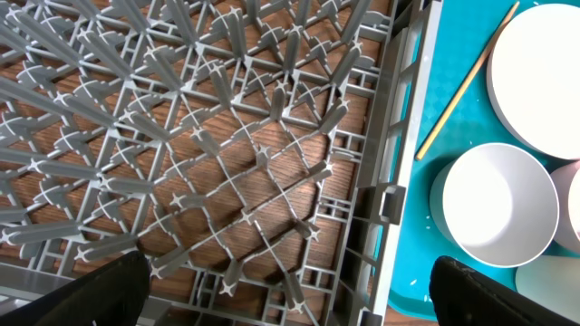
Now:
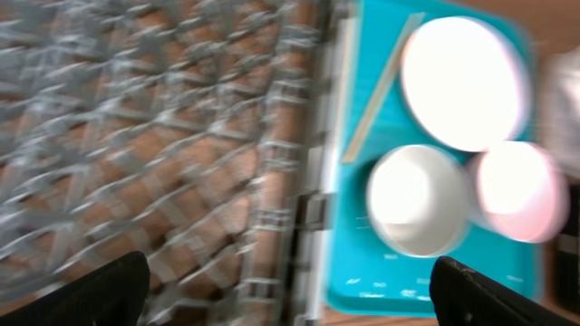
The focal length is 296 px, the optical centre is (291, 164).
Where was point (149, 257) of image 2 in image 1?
[215, 234]
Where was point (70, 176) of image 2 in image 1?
[151, 150]
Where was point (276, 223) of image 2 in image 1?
[340, 213]
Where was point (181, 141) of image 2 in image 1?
[253, 124]
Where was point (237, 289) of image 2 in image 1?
[298, 274]
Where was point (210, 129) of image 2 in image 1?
[282, 114]
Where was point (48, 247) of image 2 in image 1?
[133, 212]
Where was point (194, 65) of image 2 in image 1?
[265, 50]
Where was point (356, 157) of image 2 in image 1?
[430, 152]
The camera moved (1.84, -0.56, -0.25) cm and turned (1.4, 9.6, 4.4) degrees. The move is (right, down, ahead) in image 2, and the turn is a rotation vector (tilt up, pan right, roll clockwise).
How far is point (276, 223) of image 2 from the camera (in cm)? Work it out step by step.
Match in image 1: (340, 213)
Lens distortion: small
With the camera's turn undone = (340, 213) rotated by (-1.4, -9.6, -4.4) degrees = (294, 218)
Parallax in x = 294 - 276 = 18 px
Pixels from centre = 294 - 291 = 3 px
Depth = (focal length * move right - pixels from centre * move ahead) / parallax = (296 * 1.84 - 3 * (-0.25)) / 18 = (544.64 - (-0.75)) / 18 = 545.39 / 18 = 30.3 cm
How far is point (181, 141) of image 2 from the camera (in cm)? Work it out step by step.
Match in image 1: (253, 124)
Lens distortion: small
With the camera's turn undone = (253, 124) rotated by (-1.4, -9.6, -4.4) degrees = (198, 135)
Parallax in x = 198 - 181 = 17 px
Pixels from centre = 198 - 291 = -93 px
Depth = (focal length * move right - pixels from centre * move ahead) / parallax = (296 * 1.84 - (-93) * (-0.25)) / 17 = (544.64 - 23.25) / 17 = 521.39 / 17 = 30.7 cm
